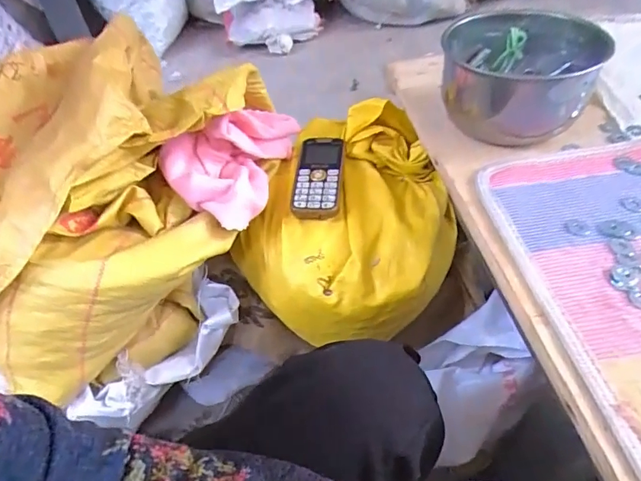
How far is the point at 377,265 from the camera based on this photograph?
1.664 ft

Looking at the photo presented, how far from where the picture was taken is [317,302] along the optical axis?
1.644ft

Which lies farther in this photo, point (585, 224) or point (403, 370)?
point (585, 224)

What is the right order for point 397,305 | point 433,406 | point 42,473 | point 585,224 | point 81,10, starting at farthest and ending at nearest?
point 81,10
point 397,305
point 585,224
point 433,406
point 42,473

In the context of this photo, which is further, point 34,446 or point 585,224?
point 585,224

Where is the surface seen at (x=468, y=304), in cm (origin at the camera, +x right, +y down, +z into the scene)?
(19.6, 8.5, 59.1)

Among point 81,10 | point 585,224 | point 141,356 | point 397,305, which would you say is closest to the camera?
point 585,224

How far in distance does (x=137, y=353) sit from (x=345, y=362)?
0.340 m

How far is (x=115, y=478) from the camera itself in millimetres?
288

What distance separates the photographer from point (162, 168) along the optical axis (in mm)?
521

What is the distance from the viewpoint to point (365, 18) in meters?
1.958

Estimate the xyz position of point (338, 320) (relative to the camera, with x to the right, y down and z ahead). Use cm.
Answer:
(2.1, 9.2, 51.4)

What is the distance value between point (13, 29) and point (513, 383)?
179.8cm

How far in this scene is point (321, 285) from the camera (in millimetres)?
502

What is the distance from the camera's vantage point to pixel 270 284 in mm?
544

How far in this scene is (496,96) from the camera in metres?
0.491

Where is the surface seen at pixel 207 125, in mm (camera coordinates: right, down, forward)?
(-126, -128, 500)

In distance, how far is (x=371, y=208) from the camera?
21.76 inches

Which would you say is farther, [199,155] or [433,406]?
[199,155]

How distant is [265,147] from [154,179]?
0.479 ft

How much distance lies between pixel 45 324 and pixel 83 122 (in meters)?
0.213

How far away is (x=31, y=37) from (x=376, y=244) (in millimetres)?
1612

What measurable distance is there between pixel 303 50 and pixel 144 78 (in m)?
1.364
